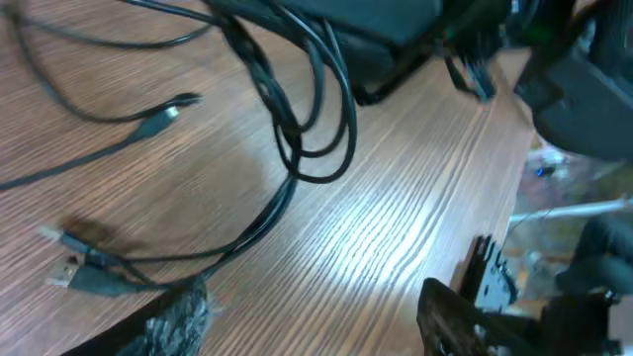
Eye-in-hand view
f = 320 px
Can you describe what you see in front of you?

I see thin dark cables with small connectors on a brown wood-grain surface, with one bundle looped up near a black object at the top. Parts of dark gripper fingers show along the bottom edge. The right side opens onto a blurry, cluttered background.

how about the small plug located at [172, 111], is it farther than 40 cm from the camera
Write 1 for yes and 0 for no.

0

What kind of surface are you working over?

It is a brown surface with a wood-grain look.

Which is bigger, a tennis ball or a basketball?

A basketball is bigger than a tennis ball.

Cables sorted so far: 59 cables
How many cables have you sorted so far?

59 cables.

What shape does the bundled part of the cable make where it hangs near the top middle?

It forms rounded, overlapping loops.

What distance separates the flat plug located at [71, 272] from the small plug located at [172, 111] in cm? No need to be exact. Number only.

13

distance from camera to the point at [401, 252] in cm? No need to be exact. Number only.

37

